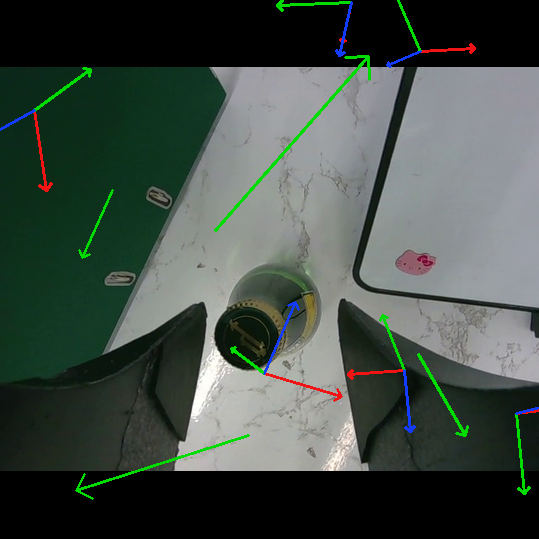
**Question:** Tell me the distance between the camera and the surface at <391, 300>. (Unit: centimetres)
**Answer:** approx. 30.5 centimetres

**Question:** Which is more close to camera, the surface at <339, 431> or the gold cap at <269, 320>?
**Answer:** the gold cap at <269, 320>

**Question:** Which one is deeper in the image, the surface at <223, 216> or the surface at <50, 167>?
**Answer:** the surface at <223, 216>

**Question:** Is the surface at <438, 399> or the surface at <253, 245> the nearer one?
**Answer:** the surface at <438, 399>

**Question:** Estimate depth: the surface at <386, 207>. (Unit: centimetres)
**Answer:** approx. 22.0 centimetres

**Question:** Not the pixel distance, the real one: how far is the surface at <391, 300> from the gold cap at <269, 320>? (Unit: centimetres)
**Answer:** approx. 20.8 centimetres

